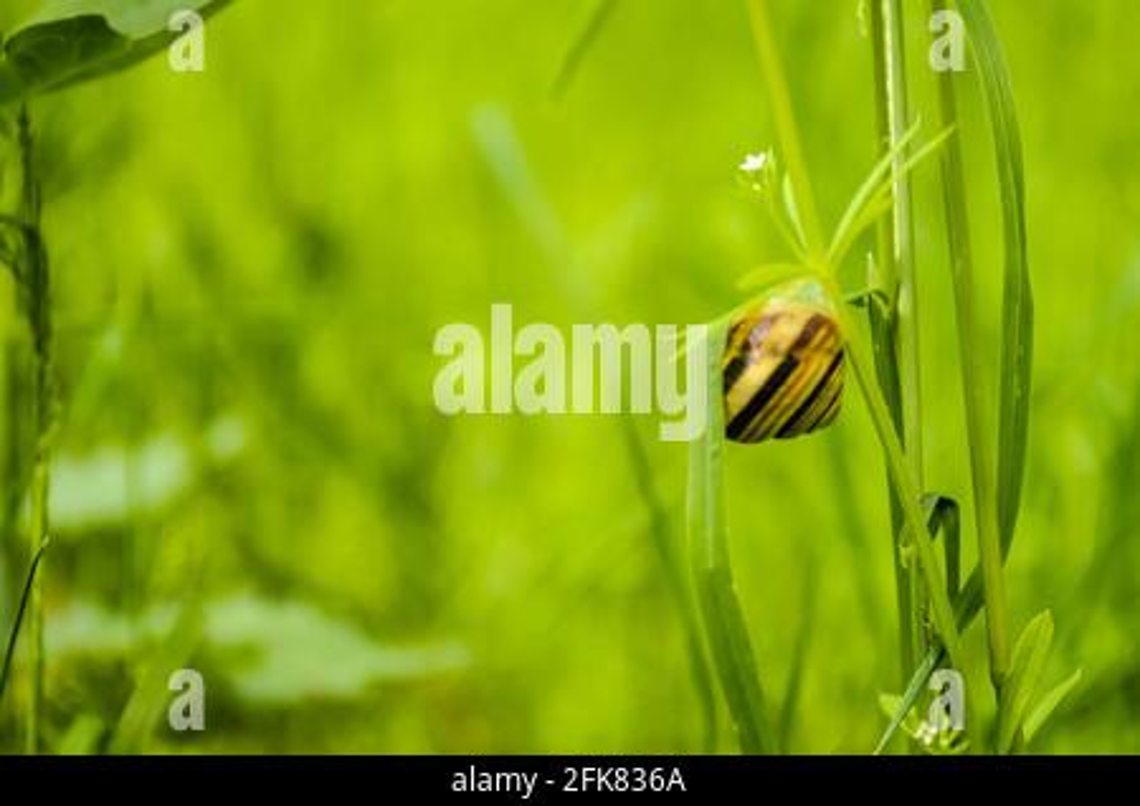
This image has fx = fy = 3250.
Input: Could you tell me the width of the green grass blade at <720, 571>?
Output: 0.004 m
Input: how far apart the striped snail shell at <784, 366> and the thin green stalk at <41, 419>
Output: 0.123 m
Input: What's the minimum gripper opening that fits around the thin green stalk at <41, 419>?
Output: 0.002 m
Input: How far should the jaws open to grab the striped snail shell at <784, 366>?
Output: 0.020 m
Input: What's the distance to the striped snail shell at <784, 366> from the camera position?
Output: 0.385 m
